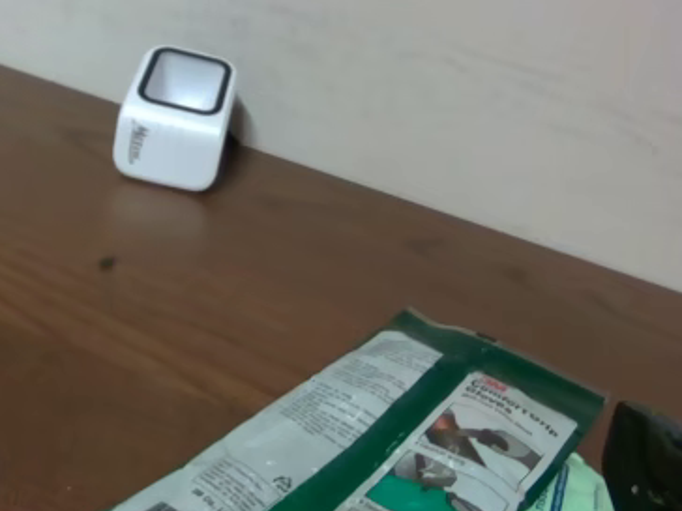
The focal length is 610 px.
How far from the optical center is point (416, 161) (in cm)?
60.6

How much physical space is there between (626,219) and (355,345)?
1.105ft

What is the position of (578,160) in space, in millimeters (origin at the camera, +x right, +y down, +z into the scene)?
(216, -88, 576)

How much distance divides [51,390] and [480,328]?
30.0 cm

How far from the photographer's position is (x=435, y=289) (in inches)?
19.39

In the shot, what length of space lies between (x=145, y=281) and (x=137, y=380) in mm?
90

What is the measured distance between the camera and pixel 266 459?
0.284m

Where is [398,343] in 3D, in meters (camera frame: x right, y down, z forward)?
(0.035, 0.056, 0.392)

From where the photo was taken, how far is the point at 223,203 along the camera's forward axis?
514 mm

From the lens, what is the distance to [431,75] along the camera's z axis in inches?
22.12

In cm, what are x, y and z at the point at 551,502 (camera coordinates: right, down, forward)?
(9.8, 11.6, 29.6)

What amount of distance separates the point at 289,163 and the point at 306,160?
0.060ft

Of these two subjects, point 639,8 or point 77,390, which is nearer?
point 77,390

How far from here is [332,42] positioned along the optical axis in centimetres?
56.3

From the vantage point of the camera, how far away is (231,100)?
0.516m

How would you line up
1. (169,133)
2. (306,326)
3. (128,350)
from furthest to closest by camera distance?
1. (169,133)
2. (306,326)
3. (128,350)

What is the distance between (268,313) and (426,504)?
175mm

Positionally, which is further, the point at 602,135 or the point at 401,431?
the point at 602,135

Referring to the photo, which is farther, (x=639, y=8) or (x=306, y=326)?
(x=639, y=8)

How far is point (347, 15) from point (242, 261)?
0.257 m

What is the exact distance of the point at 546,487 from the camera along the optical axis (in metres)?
0.299

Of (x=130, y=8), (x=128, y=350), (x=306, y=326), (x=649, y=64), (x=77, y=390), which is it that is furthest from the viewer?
(x=130, y=8)

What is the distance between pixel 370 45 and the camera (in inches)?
22.00
